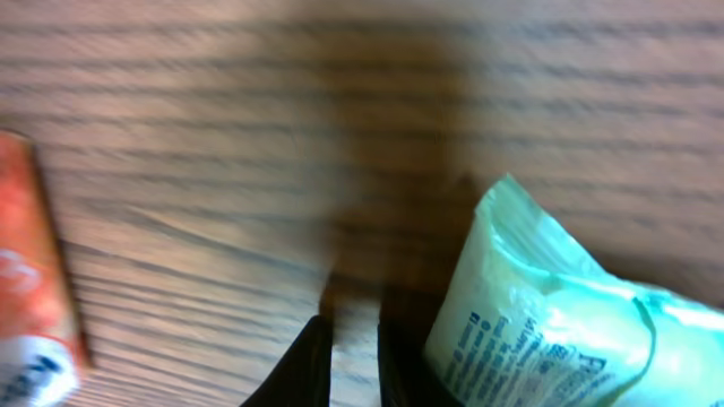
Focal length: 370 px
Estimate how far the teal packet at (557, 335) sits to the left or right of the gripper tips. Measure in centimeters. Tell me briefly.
Should be 4.2 cm right.
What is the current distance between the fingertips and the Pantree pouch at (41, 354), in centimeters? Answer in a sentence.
I'd put it at 8.5 cm.
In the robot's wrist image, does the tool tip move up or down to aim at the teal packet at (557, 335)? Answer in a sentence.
Move the hand up.
